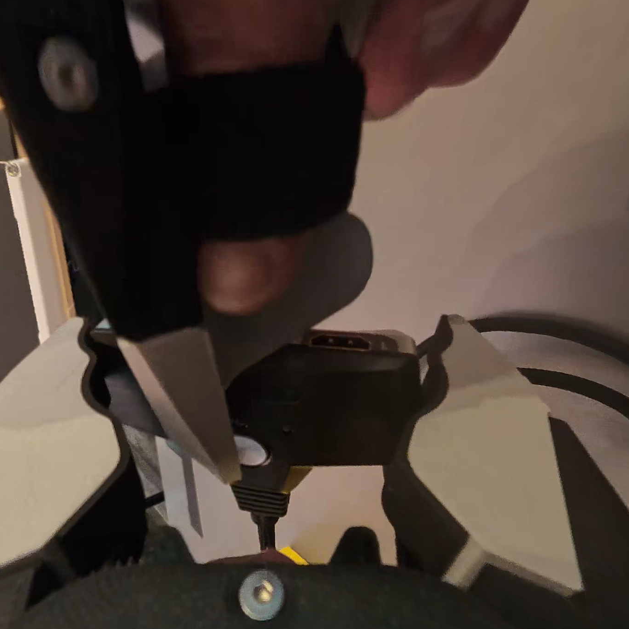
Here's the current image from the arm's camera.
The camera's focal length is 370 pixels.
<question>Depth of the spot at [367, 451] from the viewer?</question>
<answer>10.0 cm</answer>
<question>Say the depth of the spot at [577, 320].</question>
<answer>18.4 cm</answer>
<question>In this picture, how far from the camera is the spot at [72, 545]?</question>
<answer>5.3 cm</answer>
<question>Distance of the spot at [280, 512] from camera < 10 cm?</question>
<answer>no</answer>
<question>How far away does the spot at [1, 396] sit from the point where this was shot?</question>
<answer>7.5 cm</answer>
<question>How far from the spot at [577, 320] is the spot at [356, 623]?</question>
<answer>18.1 cm</answer>
